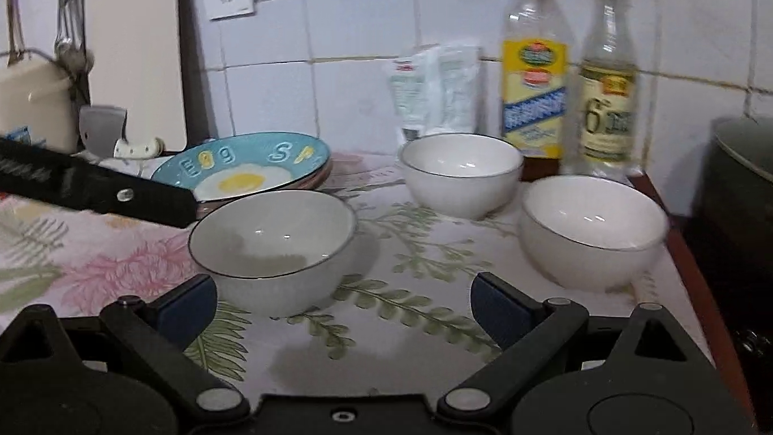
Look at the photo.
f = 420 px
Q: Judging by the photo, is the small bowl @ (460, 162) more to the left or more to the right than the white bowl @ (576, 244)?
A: Left.
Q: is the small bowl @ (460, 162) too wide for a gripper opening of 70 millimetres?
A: Yes.
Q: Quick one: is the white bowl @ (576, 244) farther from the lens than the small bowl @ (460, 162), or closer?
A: Closer.
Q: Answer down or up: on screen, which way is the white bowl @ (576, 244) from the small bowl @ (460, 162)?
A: Down.
